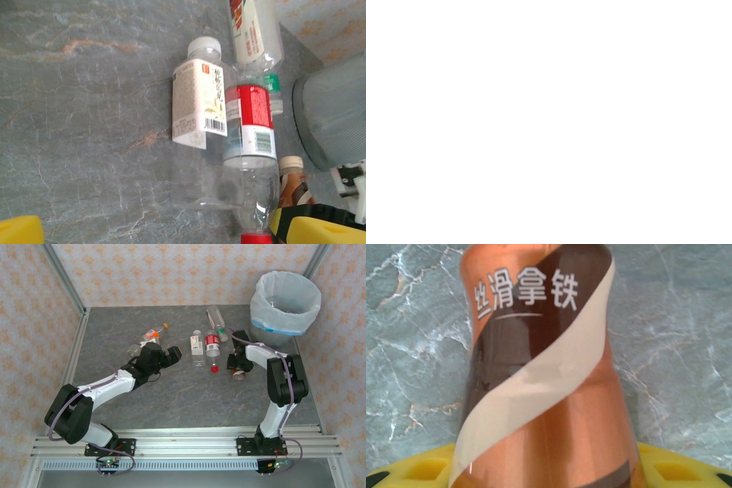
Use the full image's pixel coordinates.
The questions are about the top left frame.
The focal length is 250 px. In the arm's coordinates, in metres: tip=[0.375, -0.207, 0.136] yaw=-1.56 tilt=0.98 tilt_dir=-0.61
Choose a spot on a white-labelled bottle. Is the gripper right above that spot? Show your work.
White-labelled bottle: pixel (198, 104)
Where the gripper would land: (60, 219)
Gap right in the picture ≈ 0.106 m
Gap up in the picture ≈ 0.106 m
Picture right, in the arm's axes = (cos(yaw), sin(yaw)) = (cos(-1.56), sin(-1.56)) = (0.011, -1.000)
Picture up, in the arm's axes = (-sin(yaw), cos(yaw)) = (1.000, 0.011)
Move = gap right · picture right + gap up · picture up = 0.106 · (0.011, -1.000) + 0.106 · (1.000, 0.011) = (0.107, -0.105) m
Goal = tip + move = (0.375, -0.207) + (0.107, -0.105) = (0.482, -0.312) m
Distance to move = √(0.107² + (-0.105)²) = 0.150 m
Lined up (within 0.02 m)? 0.150 ≥ 0.02, so no
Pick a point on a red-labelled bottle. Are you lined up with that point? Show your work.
Red-labelled bottle: pixel (251, 126)
Where the gripper would land: (60, 219)
Gap right in the picture ≈ 0.186 m
Gap up in the picture ≈ 0.096 m
Picture right, in the arm's axes = (cos(yaw), sin(yaw)) = (cos(-1.56), sin(-1.56)) = (0.011, -1.000)
Picture up, in the arm's axes = (-sin(yaw), cos(yaw)) = (1.000, 0.011)
Move = gap right · picture right + gap up · picture up = 0.186 · (0.011, -1.000) + 0.096 · (1.000, 0.011) = (0.098, -0.185) m
Goal = tip + move = (0.375, -0.207) + (0.098, -0.185) = (0.473, -0.392) m
Distance to move = √(0.098² + (-0.185)²) = 0.209 m
Lined up (within 0.02 m)? 0.209 ≥ 0.02, so no
